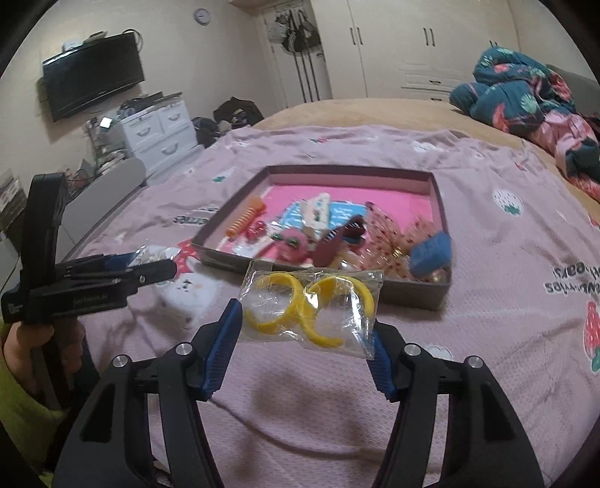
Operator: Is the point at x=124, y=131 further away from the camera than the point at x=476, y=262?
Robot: yep
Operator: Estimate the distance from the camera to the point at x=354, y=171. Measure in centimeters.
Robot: 36.6
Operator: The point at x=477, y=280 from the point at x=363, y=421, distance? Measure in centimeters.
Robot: 18.2
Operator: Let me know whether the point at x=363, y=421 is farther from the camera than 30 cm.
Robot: nope
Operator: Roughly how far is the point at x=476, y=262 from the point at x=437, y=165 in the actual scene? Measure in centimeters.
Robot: 26.0
